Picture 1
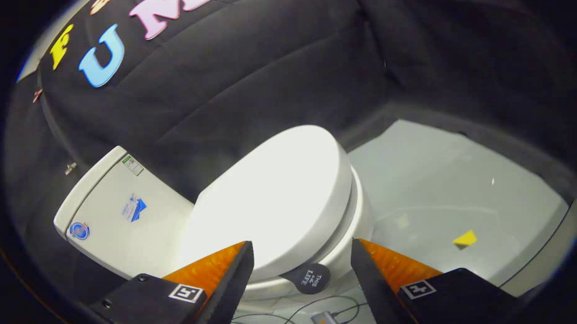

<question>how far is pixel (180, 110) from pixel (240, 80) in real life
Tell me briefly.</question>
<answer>Going straight from pixel (240, 80) to pixel (180, 110) covers 303 mm.</answer>
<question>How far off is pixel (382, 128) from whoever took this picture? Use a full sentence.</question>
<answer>From the viewpoint of this photo, pixel (382, 128) is 989 mm away.</answer>
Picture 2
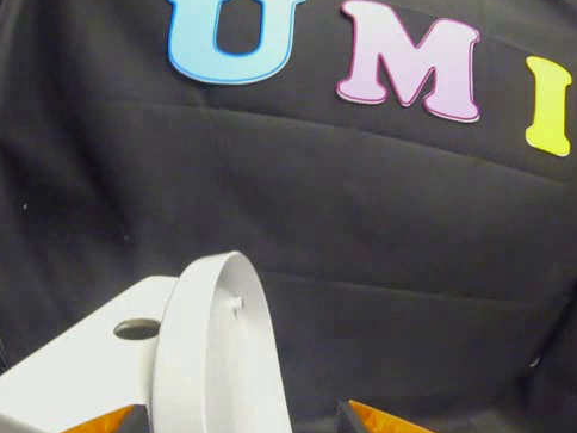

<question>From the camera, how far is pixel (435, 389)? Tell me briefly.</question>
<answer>Pixel (435, 389) is at a depth of 1000 mm.</answer>
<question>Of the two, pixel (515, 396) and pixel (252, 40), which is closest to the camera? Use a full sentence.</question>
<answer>Between pixel (515, 396) and pixel (252, 40), the one closer to the camera is pixel (252, 40).</answer>
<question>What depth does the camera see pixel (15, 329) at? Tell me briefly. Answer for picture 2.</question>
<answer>Pixel (15, 329) lies at roughly 923 mm from the camera.</answer>
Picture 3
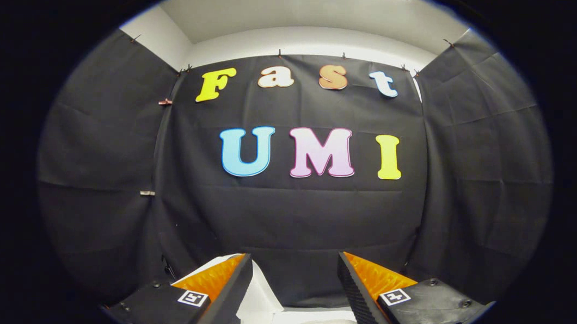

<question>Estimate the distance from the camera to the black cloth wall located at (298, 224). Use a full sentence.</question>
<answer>The z-distance from the camera to the black cloth wall located at (298, 224) is 902 mm.</answer>
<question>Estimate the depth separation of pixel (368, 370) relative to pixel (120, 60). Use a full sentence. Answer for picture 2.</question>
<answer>Taking pixel (120, 60) as the reference, pixel (368, 370) is farther away by 147 mm.</answer>
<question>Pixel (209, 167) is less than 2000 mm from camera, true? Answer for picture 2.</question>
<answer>yep</answer>
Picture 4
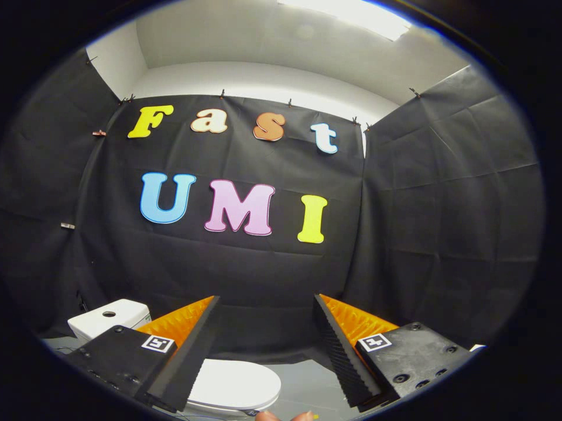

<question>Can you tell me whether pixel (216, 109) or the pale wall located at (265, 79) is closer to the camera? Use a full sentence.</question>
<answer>In this photo, of pixel (216, 109) and the pale wall located at (265, 79), the one closer to the camera is pixel (216, 109).</answer>
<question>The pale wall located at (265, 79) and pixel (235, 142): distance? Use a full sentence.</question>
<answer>The actual distance between the pale wall located at (265, 79) and pixel (235, 142) is close to 992 mm.</answer>
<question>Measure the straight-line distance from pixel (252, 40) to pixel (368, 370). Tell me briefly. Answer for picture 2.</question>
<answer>Pixel (252, 40) and pixel (368, 370) are 1002 mm apart.</answer>
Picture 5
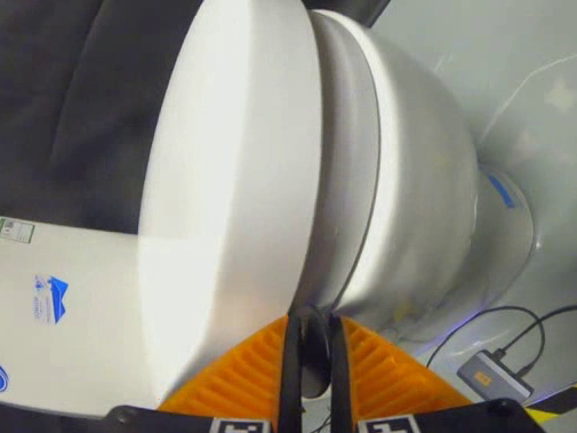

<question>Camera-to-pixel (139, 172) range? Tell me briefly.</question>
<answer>Pixel (139, 172) appears at a camera distance of 951 mm.</answer>
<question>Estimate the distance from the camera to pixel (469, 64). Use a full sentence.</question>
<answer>Seen from the camera, pixel (469, 64) lies at a depth of 539 mm.</answer>
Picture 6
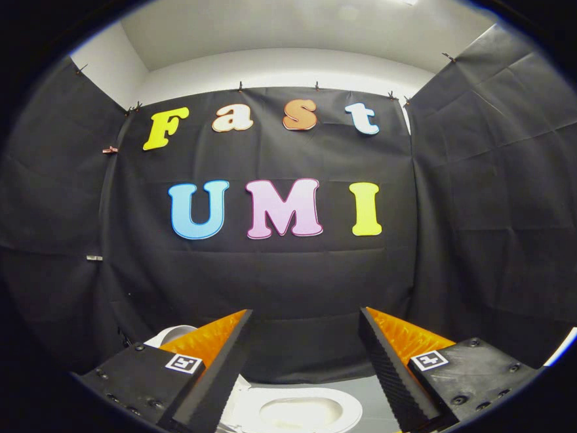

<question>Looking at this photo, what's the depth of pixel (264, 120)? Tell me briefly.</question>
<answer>Along the camera's viewing axis, pixel (264, 120) is 1124 mm out.</answer>
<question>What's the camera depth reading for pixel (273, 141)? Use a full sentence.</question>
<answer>From where the picture was taken, pixel (273, 141) is about 1097 mm away.</answer>
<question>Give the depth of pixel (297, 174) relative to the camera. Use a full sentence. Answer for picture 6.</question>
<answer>The distance between the camera and pixel (297, 174) comes out to 1067 mm.</answer>
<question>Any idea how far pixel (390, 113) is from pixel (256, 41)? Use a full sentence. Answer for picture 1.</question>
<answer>A straight line from pixel (390, 113) to pixel (256, 41) would be 789 mm long.</answer>
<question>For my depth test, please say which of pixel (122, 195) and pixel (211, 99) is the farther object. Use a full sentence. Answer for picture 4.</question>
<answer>Comparing pixel (122, 195) with pixel (211, 99), the object at greater depth is pixel (211, 99).</answer>
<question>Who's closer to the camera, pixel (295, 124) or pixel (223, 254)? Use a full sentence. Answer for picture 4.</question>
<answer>Of pixel (295, 124) and pixel (223, 254), the one in front from the camera's view is pixel (223, 254).</answer>
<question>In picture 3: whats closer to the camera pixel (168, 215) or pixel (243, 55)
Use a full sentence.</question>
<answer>In the comparison between pixel (168, 215) and pixel (243, 55), the closer to the camera is pixel (168, 215).</answer>
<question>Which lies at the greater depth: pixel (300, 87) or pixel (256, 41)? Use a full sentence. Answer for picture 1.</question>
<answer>Of pixel (300, 87) and pixel (256, 41), the one sitting further away is pixel (300, 87).</answer>
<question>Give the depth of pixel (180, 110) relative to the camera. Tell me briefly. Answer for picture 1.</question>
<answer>The depth of pixel (180, 110) is 774 mm.</answer>
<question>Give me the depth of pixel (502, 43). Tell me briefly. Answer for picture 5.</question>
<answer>The distance between the lens and pixel (502, 43) is 479 mm.</answer>
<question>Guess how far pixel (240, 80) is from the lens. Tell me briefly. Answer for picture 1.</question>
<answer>Measured from the camera, pixel (240, 80) is 759 mm away.</answer>
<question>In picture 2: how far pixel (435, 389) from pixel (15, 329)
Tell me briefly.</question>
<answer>Straight-line distance, pixel (435, 389) to pixel (15, 329): 1289 mm.</answer>
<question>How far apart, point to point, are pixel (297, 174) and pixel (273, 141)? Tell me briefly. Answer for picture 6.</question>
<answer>The distance separating pixel (297, 174) and pixel (273, 141) is roughly 255 mm.</answer>
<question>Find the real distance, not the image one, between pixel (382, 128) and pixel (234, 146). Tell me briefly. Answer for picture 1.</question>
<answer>The Euclidean distance from pixel (382, 128) to pixel (234, 146) measures 759 mm.</answer>
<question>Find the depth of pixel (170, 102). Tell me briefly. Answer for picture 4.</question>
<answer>The depth of pixel (170, 102) is 1034 mm.</answer>
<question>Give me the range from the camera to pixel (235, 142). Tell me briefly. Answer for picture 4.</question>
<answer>Along the camera's viewing axis, pixel (235, 142) is 1081 mm out.</answer>
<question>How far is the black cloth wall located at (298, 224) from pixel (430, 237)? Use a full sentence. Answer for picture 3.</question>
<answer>The straight-line distance between the black cloth wall located at (298, 224) and pixel (430, 237) is 885 mm.</answer>
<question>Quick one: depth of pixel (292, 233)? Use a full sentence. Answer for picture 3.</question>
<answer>By my estimate, pixel (292, 233) is 894 mm from the camera.</answer>
